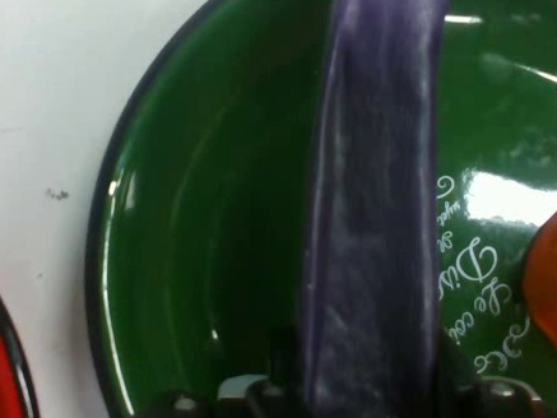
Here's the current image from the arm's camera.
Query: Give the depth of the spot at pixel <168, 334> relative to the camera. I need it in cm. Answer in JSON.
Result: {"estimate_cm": 23.3}
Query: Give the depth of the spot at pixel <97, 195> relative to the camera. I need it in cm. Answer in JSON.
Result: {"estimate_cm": 22.8}
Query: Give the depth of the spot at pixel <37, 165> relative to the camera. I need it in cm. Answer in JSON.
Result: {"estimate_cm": 25.9}
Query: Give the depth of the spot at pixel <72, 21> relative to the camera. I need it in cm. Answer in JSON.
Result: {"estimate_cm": 27.1}
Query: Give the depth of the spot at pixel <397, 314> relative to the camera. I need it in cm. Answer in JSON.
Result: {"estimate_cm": 16.7}
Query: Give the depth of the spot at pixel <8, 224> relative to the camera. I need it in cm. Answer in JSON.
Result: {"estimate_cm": 25.4}
